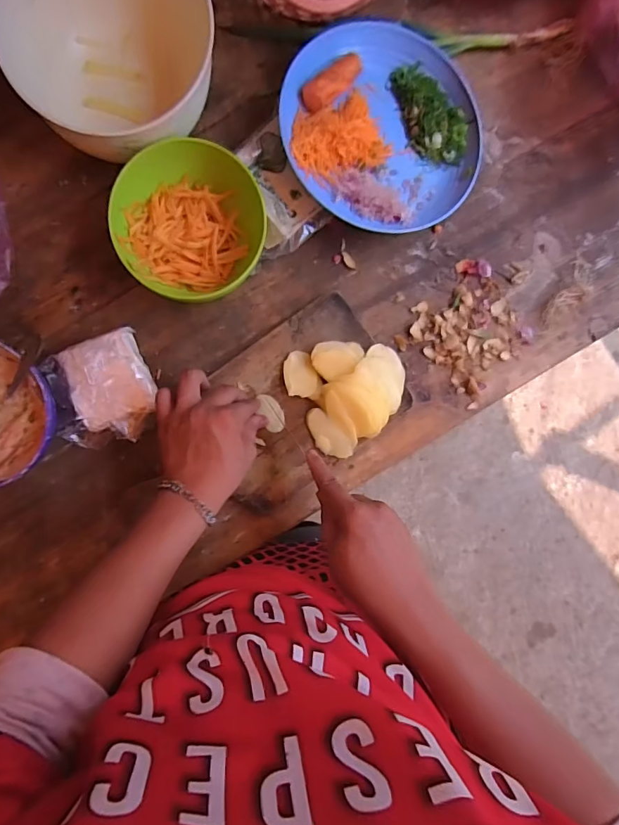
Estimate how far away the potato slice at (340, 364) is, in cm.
50.8
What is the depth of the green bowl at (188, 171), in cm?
46.6
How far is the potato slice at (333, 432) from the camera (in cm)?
51.3
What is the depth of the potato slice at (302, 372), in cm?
51.2
